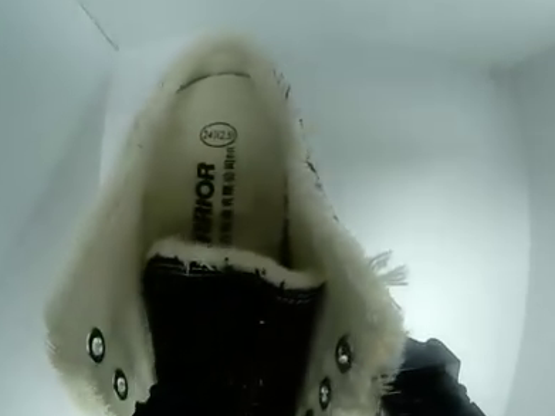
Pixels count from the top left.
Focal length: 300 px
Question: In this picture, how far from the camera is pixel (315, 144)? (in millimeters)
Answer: Maybe 160 mm.

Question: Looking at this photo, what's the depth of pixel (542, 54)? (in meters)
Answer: 0.127 m or so.

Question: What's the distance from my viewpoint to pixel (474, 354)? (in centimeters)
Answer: The camera is 16.2 cm from pixel (474, 354).

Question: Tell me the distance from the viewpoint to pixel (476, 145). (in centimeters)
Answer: Looks like 16.9 cm.

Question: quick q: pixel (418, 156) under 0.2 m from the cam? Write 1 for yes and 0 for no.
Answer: 1

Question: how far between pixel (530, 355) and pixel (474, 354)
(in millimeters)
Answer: Close to 85 mm.

